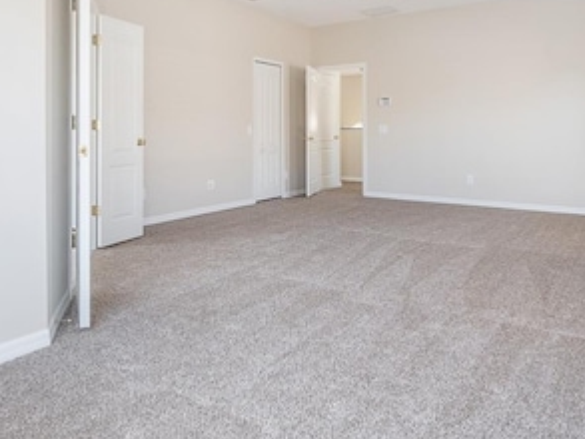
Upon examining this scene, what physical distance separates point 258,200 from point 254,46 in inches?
84.4

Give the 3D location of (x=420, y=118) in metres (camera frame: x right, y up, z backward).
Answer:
(1.73, 1.48, -7.65)

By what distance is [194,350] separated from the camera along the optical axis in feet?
8.21

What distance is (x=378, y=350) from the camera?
8.75 feet

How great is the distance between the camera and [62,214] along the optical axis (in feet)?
9.27

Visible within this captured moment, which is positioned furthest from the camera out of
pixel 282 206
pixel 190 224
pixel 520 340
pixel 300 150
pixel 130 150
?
pixel 300 150

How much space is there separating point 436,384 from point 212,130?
4483mm

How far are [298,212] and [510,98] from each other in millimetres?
3167

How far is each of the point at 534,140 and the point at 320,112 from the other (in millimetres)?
2874

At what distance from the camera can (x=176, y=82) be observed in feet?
18.2

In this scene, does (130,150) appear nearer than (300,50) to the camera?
Yes

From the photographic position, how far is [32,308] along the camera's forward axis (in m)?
2.31

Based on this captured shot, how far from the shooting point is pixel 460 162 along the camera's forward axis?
24.8ft

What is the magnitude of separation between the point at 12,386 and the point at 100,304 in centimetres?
100

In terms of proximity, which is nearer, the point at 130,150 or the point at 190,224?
the point at 130,150

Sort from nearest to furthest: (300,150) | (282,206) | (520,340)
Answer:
(520,340), (282,206), (300,150)

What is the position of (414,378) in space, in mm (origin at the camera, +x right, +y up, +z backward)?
(470, -635, -2421)

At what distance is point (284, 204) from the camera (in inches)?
281

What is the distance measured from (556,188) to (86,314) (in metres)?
6.32

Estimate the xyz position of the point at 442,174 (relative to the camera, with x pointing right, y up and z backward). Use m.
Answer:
(1.99, 0.69, -7.69)

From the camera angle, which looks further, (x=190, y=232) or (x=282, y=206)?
(x=282, y=206)

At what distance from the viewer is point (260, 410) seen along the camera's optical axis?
6.76 feet

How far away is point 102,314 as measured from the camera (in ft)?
9.39
